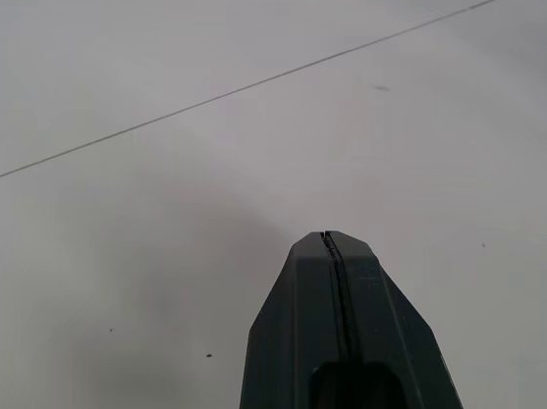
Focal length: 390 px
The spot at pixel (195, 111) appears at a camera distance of 18.4 cm.
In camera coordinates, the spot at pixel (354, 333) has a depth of 6.1 cm.
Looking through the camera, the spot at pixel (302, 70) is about 20.5 cm away.
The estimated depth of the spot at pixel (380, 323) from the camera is 6.2 cm.
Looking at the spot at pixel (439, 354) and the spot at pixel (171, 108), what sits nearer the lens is the spot at pixel (439, 354).
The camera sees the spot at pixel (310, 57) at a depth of 21.1 cm.
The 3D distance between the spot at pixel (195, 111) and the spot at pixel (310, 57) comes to 7.2 cm.
